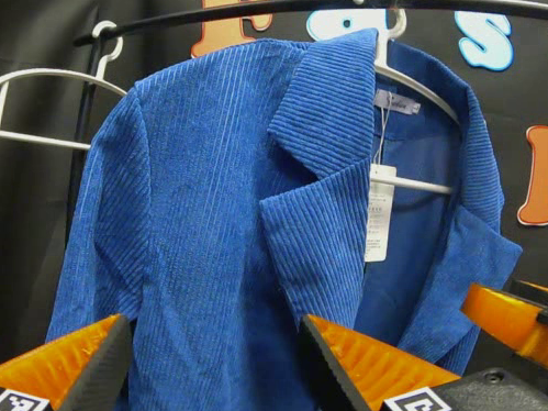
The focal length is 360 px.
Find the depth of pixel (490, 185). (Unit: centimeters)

27.6 centimeters

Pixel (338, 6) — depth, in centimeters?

26.7 centimeters

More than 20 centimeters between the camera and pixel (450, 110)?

Yes

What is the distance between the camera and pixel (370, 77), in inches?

8.2 inches

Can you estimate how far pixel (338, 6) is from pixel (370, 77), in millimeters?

126 millimeters

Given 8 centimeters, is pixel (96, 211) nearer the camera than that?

No

